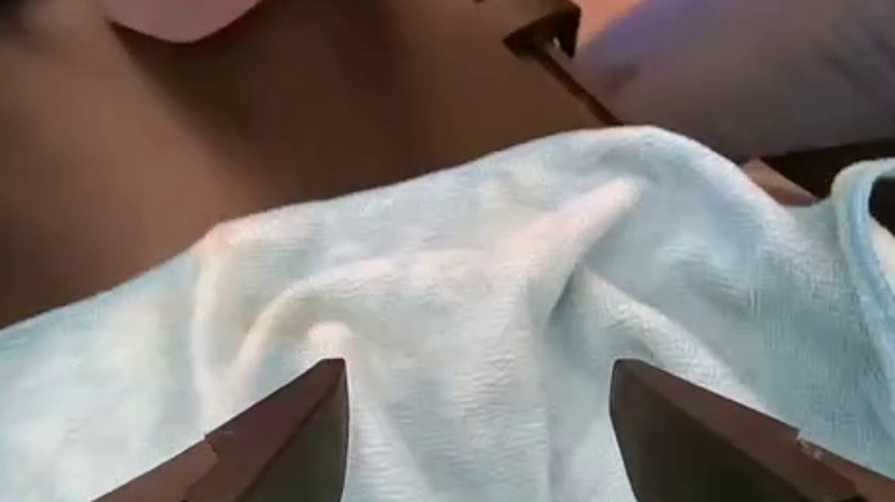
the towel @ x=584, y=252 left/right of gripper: right
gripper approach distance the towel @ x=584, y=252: 94 millimetres
